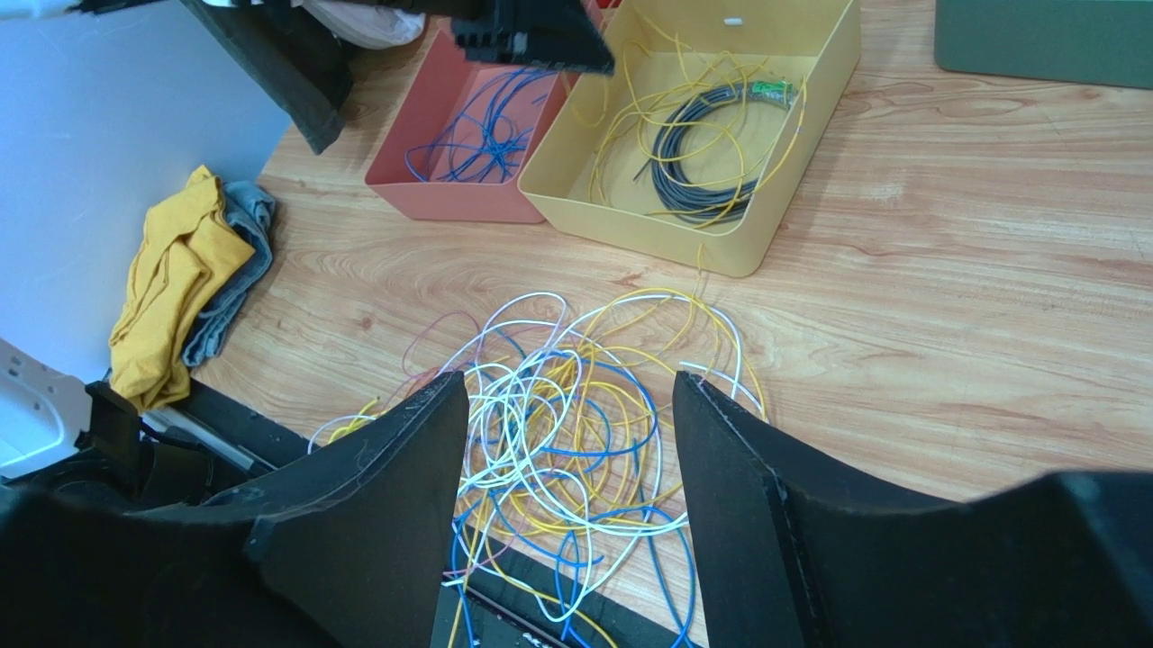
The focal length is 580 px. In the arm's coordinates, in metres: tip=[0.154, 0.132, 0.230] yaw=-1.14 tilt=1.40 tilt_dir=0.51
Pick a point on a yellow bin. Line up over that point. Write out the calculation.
Yellow bin: at (786, 37)
Where the gripper would land: (741, 523)
Offset right in the picture: about 0.088 m
Offset up in the picture: about 0.337 m
Picture right, in the arm's axes = (cos(yaw), sin(yaw)) = (cos(-1.14), sin(-1.14)) = (0.418, -0.909)
Picture up, in the arm's axes = (-sin(yaw), cos(yaw)) = (0.909, 0.418)
Move = offset right * picture right + offset up * picture up = 0.088 * (0.418, -0.909) + 0.337 * (0.909, 0.418) = (0.343, 0.061) m
New position = tip + move = (0.154, 0.132) + (0.343, 0.061) = (0.497, 0.193) m
Length of the move = sqrt(0.343^2 + 0.061^2) = 0.348 m
Lined up to begin with (within 0.02 m)? 0.348 >= 0.02, so no
